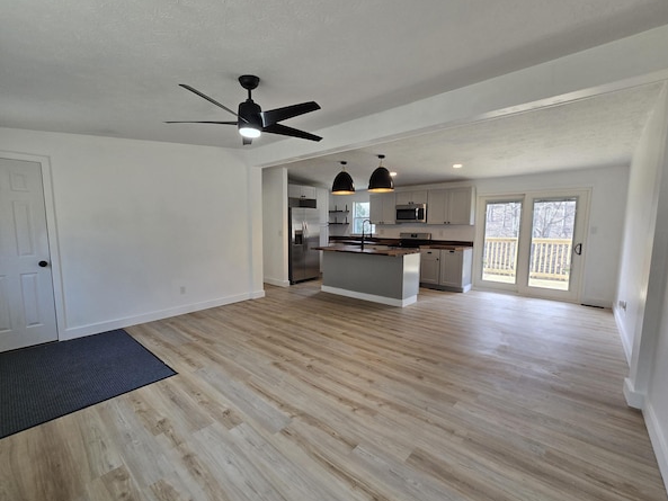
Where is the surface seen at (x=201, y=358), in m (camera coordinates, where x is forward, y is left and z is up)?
(2.99, 1.37, -1.11)

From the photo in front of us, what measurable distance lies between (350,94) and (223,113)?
1.29 m

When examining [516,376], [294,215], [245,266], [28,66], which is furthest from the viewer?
[294,215]

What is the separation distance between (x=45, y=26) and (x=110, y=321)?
3307 mm

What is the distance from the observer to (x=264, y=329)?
151 inches

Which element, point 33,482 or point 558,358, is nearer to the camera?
point 33,482

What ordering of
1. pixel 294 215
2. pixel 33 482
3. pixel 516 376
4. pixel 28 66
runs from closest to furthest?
pixel 33 482, pixel 28 66, pixel 516 376, pixel 294 215

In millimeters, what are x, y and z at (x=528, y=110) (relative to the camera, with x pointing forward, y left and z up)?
(2421, -1524, 1095)

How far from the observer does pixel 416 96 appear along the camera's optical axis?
2721 mm

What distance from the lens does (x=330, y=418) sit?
6.95 ft

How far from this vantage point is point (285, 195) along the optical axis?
614 centimetres

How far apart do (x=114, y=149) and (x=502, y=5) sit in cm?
418

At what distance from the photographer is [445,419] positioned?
2130mm

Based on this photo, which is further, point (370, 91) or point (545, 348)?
point (545, 348)

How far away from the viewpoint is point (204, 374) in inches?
106

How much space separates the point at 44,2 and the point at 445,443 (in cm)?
327

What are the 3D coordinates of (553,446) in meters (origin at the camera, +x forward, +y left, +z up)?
(1.89, -1.37, -1.23)

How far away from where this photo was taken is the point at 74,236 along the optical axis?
3469 mm

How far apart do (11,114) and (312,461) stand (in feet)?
13.1

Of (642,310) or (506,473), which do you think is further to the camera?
(642,310)

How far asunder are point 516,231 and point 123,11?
6.72 metres

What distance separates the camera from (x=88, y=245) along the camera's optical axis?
3.56 m

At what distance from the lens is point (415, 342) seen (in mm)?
3481
